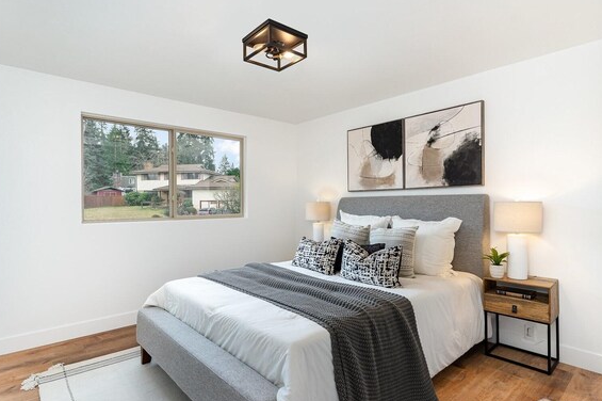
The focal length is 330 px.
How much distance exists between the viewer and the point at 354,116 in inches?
167

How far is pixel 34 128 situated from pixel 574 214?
4.70m

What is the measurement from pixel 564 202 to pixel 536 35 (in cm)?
131

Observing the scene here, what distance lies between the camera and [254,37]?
2.01m

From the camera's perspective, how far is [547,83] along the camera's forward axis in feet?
9.13

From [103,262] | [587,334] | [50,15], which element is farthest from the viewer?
[103,262]

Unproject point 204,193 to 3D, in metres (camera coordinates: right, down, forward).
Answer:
(-1.27, -0.09, 4.23)

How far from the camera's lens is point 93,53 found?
8.57 ft

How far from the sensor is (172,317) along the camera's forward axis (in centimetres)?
243

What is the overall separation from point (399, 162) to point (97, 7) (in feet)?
9.99

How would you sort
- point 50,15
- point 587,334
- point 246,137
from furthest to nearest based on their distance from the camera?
point 246,137, point 587,334, point 50,15

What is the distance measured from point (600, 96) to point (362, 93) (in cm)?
198

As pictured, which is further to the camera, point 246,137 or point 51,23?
point 246,137

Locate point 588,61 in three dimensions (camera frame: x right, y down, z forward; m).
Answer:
(2.22, -1.08, 2.60)

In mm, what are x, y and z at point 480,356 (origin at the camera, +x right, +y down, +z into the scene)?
(1504, 1314, 2823)

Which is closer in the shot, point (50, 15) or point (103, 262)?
point (50, 15)

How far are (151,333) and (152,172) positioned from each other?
2.04 m

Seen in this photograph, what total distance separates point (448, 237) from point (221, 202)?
9.20 feet

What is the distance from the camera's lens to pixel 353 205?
4.06 metres

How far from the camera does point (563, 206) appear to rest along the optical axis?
8.93 feet

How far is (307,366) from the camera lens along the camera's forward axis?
1551 millimetres

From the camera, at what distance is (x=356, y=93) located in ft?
12.0
